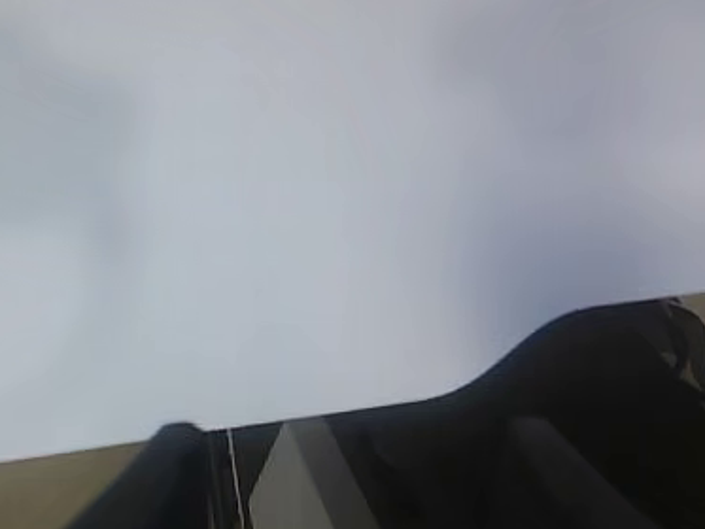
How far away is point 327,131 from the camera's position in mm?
306

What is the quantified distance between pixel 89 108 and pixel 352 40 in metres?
0.087

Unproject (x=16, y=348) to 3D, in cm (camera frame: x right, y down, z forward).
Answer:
(-10.7, 2.7, 29.5)

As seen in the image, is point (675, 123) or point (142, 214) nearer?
point (142, 214)

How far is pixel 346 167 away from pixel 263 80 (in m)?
0.039

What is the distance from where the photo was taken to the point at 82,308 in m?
0.297

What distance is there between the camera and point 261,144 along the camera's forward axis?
30.2 cm

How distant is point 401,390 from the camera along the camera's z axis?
0.321 metres

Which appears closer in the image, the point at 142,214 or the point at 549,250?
the point at 142,214

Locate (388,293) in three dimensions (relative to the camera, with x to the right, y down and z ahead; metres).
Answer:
(0.012, 0.010, 0.316)

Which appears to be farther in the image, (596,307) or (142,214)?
(596,307)

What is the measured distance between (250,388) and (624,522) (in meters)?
0.228

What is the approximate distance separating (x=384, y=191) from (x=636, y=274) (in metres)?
0.096

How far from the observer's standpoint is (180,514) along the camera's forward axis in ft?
0.332

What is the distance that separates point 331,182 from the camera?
308 millimetres

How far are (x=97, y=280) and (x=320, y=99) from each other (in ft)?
0.305

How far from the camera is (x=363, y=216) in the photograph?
0.311 metres

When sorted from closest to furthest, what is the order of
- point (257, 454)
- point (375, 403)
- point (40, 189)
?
point (40, 189)
point (375, 403)
point (257, 454)

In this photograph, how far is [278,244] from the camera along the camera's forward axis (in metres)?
0.307

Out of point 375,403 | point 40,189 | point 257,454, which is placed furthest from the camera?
point 257,454

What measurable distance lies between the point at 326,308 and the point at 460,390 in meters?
0.056

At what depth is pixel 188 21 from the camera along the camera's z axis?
293 millimetres

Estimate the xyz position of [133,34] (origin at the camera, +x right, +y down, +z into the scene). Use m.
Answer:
(-0.069, -0.072, 0.290)
